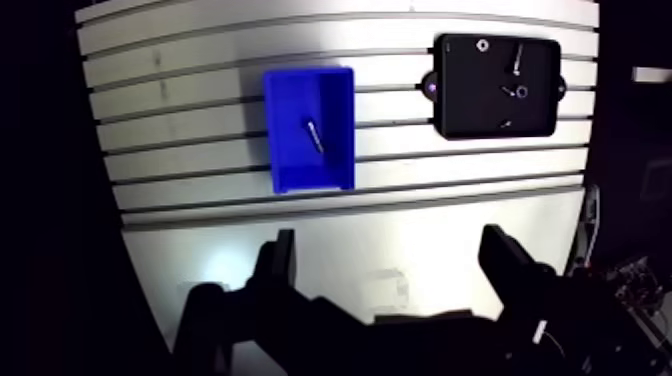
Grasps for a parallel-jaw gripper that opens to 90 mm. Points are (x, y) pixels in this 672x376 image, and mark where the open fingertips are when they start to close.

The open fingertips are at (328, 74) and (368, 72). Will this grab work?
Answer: No

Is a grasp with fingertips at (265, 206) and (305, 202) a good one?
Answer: No

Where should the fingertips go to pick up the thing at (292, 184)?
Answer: [[323, 134], [370, 135]]

